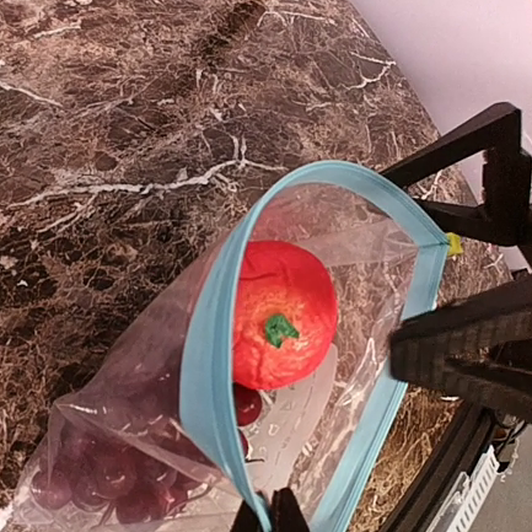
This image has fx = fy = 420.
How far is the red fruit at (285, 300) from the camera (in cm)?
15.9
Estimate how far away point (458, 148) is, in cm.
15.7
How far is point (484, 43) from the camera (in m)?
0.507
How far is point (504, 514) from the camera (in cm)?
42.9
